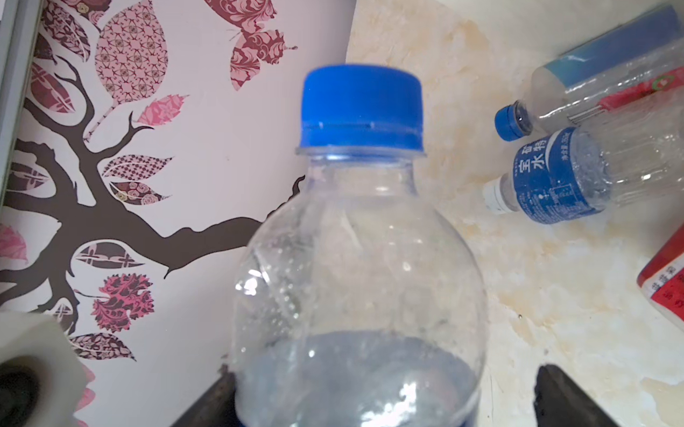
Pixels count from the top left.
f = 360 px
The distance from the camera to pixel <455, 155> is 406 mm.
For pixel <80, 1> versus pixel <346, 92>, closer to the camera is pixel <346, 92>.
The z-distance from the camera to pixel <278, 280> is 81 mm.
